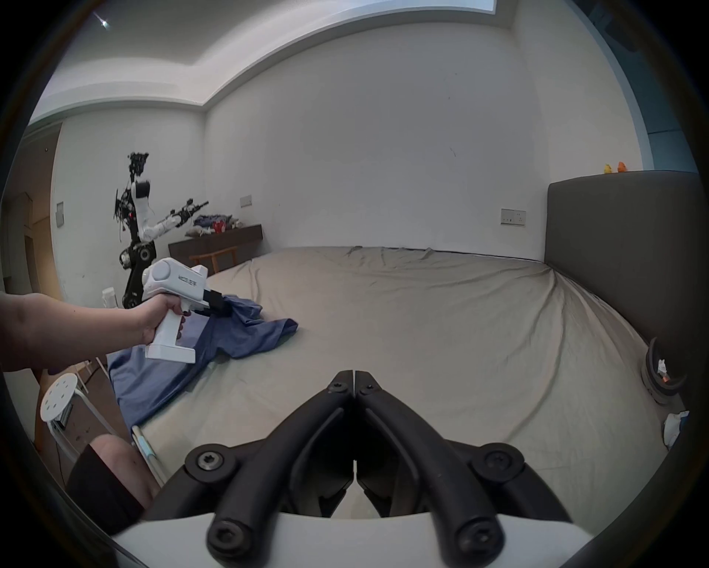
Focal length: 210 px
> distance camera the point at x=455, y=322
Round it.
0.48 m
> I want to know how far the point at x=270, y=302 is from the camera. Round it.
0.67 m
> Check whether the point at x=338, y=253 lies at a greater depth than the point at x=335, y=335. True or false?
True
